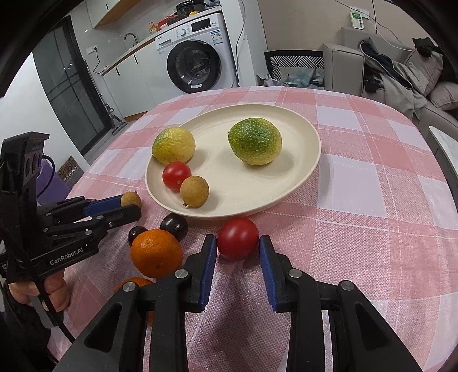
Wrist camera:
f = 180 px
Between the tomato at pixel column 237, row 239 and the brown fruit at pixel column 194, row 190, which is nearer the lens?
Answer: The tomato sits closer.
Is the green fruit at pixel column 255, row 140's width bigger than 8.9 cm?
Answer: no
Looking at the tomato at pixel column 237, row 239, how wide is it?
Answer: Probably around 3.0 cm.
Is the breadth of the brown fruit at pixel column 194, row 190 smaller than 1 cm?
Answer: no
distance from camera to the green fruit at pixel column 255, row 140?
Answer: 14.8 cm or so.
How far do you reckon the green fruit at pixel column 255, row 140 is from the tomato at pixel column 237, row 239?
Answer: Close to 8.8 cm.
